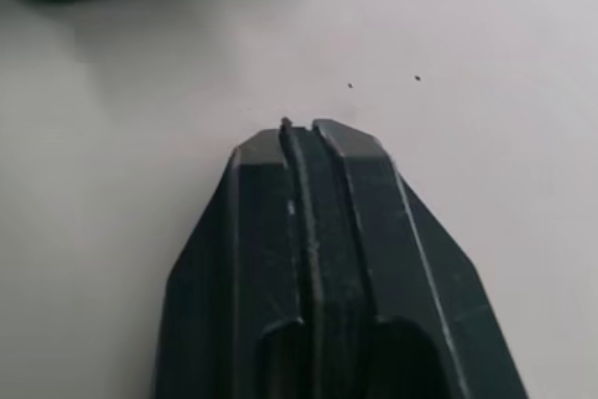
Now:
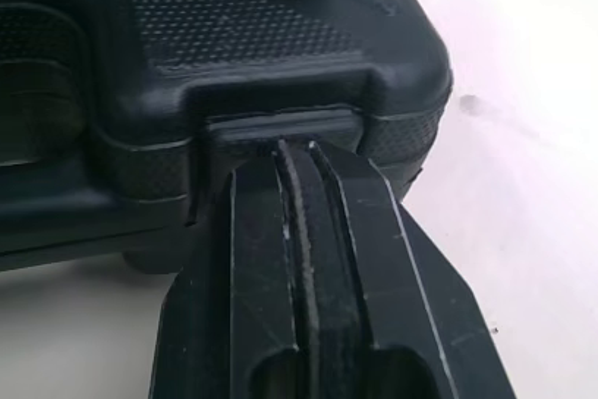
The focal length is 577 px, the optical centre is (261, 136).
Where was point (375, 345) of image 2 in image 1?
on the gripper
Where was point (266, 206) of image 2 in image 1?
on the gripper
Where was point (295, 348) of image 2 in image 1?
on the gripper
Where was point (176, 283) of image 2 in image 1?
on the gripper
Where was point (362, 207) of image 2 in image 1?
on the gripper
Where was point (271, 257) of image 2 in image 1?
on the gripper
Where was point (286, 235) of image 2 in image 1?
on the gripper
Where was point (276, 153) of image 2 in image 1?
on the gripper
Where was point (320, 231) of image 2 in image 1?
on the gripper
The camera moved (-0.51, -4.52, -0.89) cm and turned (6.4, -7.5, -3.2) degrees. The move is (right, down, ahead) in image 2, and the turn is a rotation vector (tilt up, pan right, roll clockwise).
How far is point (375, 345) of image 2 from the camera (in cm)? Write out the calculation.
Match in image 1: it moves with the camera, so can't triangulate
Estimated depth ≈ 5.5 cm
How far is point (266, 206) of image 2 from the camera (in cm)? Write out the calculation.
Match in image 1: it moves with the camera, so can't triangulate
Estimated depth ≈ 7.1 cm
